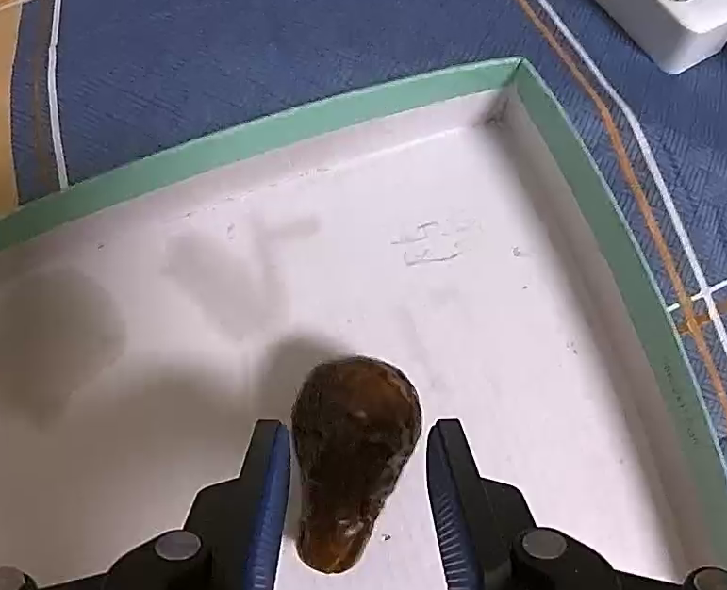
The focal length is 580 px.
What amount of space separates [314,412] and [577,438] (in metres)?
0.08

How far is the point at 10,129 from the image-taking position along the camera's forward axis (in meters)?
0.19

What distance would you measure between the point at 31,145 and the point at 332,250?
0.405 feet

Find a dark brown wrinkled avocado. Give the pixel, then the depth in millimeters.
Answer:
(352, 461), 131 millimeters

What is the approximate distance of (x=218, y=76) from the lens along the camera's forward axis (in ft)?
0.65

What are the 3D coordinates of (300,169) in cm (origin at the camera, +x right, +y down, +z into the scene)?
(-2.0, -4.0, 18.2)

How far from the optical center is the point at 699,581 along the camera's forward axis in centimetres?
6.4

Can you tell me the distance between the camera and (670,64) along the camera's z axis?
200 millimetres

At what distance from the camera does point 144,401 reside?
0.16m

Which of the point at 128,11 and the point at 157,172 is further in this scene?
the point at 128,11

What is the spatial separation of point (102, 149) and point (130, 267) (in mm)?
48

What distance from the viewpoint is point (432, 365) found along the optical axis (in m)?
0.17

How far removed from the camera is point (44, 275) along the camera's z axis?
17.6 centimetres

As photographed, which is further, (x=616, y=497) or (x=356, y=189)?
(x=356, y=189)

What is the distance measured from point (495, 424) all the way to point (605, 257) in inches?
2.31

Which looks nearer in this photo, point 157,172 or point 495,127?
point 157,172

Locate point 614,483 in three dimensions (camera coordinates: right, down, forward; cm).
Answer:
(7.5, 5.6, 15.5)

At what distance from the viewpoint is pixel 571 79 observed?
7.79 inches
